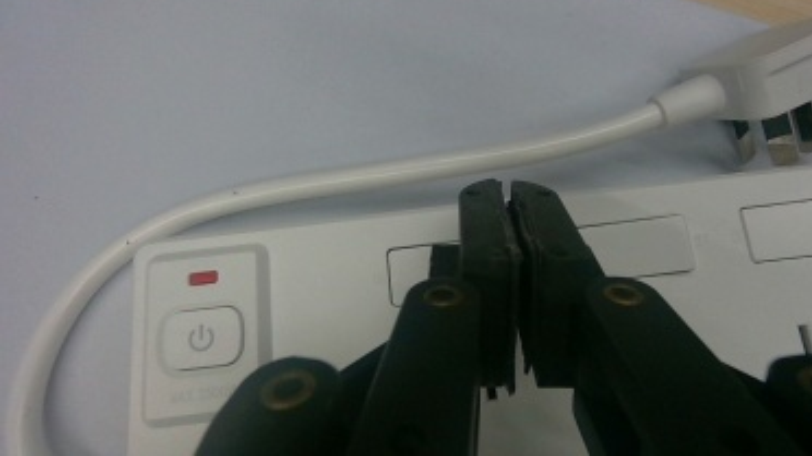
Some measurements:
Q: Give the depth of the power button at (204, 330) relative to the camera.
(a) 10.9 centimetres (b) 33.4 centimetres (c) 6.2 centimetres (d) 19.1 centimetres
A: (a)
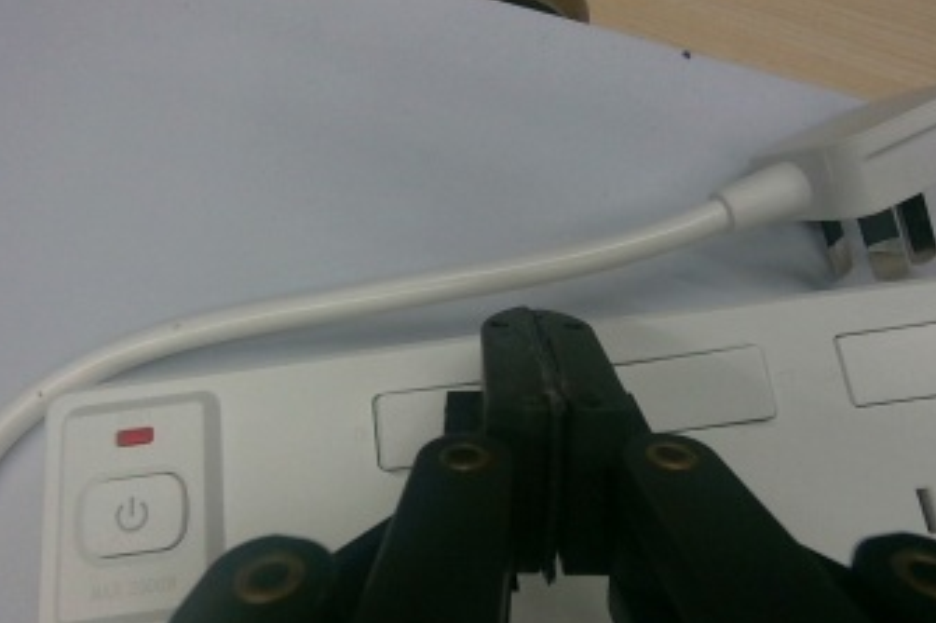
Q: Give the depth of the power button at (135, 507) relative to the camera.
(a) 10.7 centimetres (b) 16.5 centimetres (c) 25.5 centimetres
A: (a)
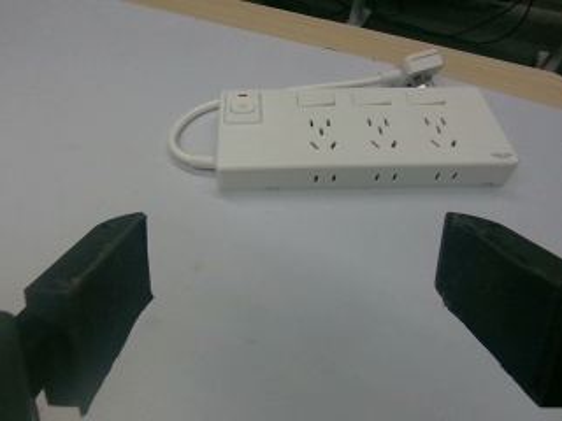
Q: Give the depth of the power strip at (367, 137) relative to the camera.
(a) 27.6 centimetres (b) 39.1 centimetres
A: (a)
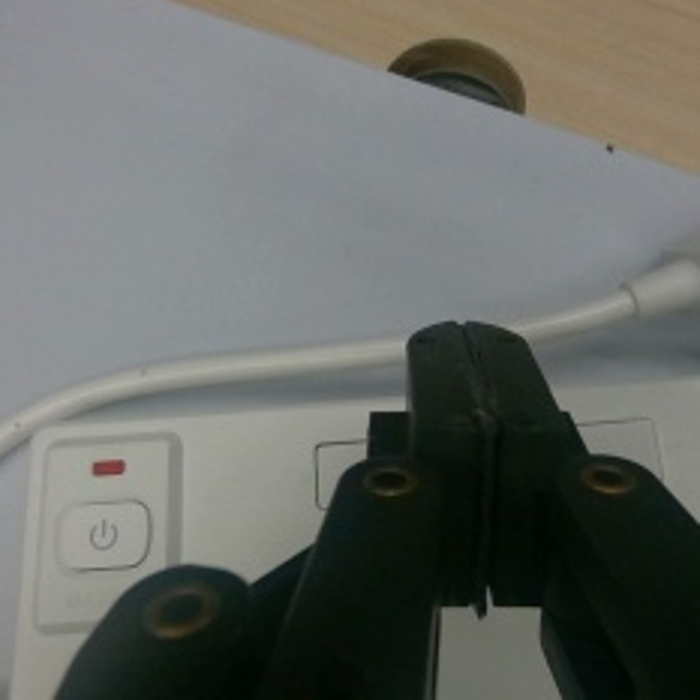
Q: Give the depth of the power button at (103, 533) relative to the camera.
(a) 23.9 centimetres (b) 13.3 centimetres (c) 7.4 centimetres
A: (b)
